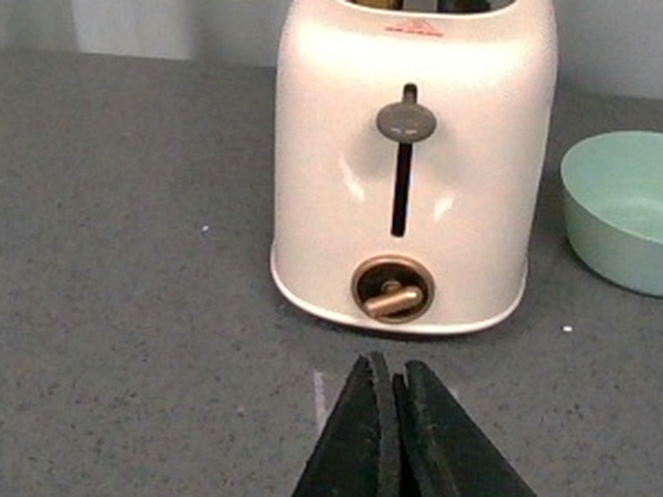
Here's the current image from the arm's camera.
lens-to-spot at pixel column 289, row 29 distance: 0.385 m
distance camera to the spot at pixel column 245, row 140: 0.621 m
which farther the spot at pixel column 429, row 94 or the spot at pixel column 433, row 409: the spot at pixel column 429, row 94
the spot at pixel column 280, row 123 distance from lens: 0.404 m
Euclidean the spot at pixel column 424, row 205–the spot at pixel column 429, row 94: 0.052 m
